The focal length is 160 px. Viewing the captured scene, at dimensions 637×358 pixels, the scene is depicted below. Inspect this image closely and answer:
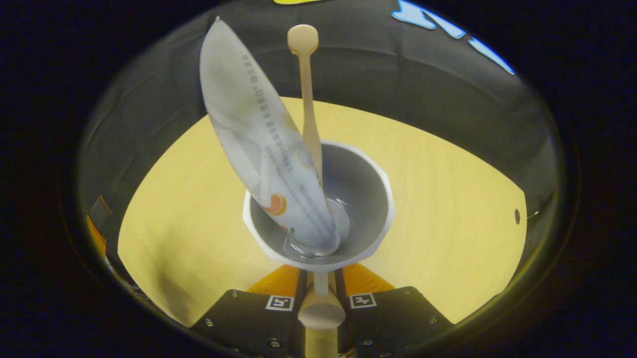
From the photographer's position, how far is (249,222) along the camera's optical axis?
68 mm

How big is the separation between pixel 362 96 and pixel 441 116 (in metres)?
0.25

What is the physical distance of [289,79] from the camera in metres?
0.45

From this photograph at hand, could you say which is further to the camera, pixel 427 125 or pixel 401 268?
pixel 427 125

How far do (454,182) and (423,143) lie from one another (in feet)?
0.38

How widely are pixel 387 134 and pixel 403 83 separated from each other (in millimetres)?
208

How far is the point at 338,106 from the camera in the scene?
1.157ft

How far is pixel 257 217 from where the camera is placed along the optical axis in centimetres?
7.6

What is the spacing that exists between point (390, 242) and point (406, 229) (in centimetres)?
3.1

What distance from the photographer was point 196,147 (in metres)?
0.27

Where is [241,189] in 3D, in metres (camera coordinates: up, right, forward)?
(-0.010, -0.112, 0.212)

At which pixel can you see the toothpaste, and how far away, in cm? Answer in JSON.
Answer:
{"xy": [259, 139], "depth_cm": 4.8}

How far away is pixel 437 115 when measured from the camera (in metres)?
0.32

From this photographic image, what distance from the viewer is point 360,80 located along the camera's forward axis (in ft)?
1.18

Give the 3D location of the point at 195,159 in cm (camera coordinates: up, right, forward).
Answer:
(5.4, -24.8, 24.9)

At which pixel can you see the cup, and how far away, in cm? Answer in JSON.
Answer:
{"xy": [371, 209], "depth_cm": 9.7}

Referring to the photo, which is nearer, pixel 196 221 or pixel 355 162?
pixel 355 162

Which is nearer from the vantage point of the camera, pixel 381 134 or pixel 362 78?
pixel 381 134

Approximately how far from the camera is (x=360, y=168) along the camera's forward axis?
0.327ft
